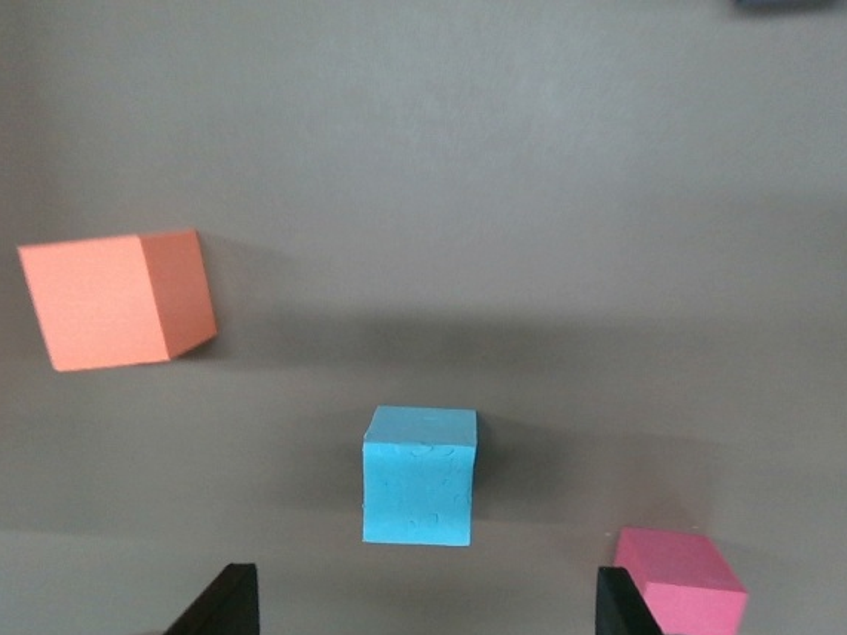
After the red block at (693, 594) and the resting block at (417, 448) trade places, the red block at (693, 594) ends up on which side of where it started in the image, left or right?
Options: right | left
left
After swapping the red block at (693, 594) with the resting block at (417, 448), is the resting block at (417, 448) on the right or left side of the red block at (693, 594), as seen by the camera?
Options: right | left
right
